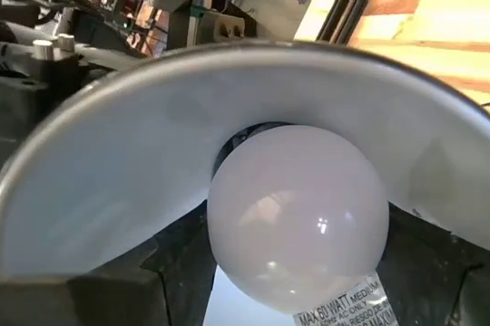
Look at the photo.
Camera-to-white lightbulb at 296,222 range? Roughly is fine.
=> Roughly 74 mm.
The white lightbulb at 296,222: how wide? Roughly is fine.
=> Roughly 49 mm.
